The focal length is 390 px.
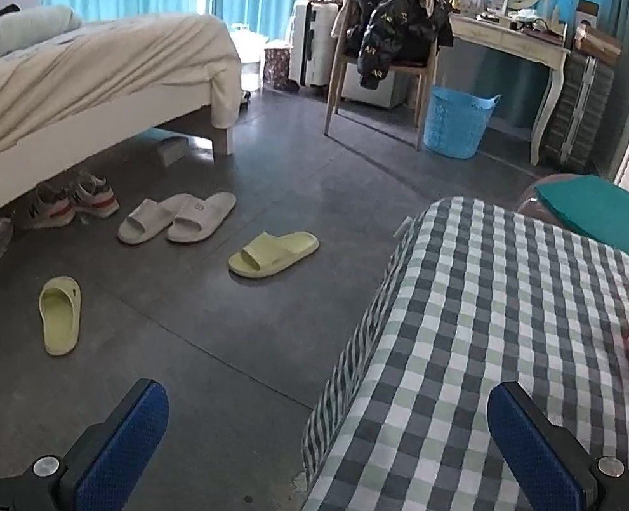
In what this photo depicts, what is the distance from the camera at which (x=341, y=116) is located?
211.9 cm

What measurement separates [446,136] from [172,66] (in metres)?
1.278

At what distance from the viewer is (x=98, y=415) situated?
638 mm

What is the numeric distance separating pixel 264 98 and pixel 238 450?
7.209 feet

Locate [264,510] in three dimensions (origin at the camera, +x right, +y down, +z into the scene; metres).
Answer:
(-0.087, 0.416, 0.541)

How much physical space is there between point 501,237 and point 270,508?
55.1 centimetres

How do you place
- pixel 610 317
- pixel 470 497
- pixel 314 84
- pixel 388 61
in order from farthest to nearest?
pixel 314 84 > pixel 388 61 > pixel 610 317 > pixel 470 497

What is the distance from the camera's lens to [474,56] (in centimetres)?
209.1

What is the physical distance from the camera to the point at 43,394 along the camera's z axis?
649 mm

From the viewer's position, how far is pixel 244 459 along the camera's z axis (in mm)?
612

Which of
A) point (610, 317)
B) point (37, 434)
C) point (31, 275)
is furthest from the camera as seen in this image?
point (31, 275)

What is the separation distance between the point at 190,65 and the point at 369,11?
74.3cm

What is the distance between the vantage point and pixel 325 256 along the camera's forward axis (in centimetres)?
109.0

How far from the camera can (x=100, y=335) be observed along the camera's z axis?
79.1 centimetres

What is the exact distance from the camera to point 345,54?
1.557m

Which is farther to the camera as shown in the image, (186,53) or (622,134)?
(622,134)

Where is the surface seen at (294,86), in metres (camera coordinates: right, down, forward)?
(-0.143, -1.173, 2.538)

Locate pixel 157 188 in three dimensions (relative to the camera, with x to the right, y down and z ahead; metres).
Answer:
(-0.570, -0.248, 1.330)

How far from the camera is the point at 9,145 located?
0.724 meters

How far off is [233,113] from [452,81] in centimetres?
158.5

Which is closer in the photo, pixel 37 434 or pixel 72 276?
pixel 37 434

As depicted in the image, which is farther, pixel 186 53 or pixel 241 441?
pixel 186 53

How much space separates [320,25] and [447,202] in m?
2.313
